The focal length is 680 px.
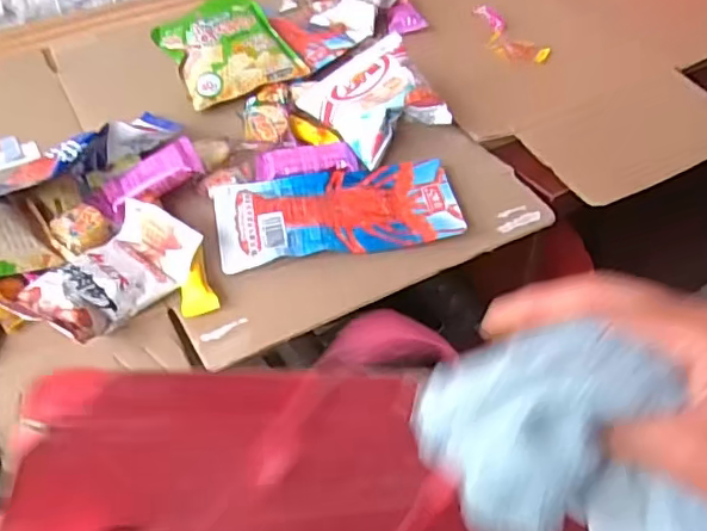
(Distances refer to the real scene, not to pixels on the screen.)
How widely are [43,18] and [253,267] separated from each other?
0.553 metres

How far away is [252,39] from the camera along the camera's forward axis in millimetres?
717

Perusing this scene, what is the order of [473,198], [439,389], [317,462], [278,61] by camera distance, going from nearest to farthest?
[439,389]
[317,462]
[473,198]
[278,61]

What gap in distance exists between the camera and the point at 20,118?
2.279 feet

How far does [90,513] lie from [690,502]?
9.02 inches

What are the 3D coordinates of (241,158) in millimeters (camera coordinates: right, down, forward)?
(-102, -98, 617)

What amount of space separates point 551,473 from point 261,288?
0.323 metres

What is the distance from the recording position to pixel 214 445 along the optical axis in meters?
0.264

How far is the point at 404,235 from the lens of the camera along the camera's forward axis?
0.552m

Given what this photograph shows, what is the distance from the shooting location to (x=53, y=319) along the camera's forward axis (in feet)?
1.528

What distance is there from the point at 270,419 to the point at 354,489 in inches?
2.73

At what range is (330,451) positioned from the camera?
0.291 meters

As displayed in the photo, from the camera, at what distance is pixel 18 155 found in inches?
25.60

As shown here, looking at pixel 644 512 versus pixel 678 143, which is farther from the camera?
pixel 678 143

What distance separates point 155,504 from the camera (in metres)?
0.266

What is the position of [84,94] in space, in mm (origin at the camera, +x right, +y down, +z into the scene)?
(-290, -183, 727)

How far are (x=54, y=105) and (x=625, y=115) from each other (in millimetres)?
625

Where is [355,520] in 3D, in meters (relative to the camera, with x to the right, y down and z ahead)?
(0.001, 0.122, 0.324)

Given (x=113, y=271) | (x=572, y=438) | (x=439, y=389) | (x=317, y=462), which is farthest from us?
(x=113, y=271)

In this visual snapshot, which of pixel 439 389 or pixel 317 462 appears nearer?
pixel 439 389

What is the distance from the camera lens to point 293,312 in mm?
509

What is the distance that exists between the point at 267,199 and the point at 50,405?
1.213ft

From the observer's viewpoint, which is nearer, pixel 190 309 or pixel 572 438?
pixel 572 438
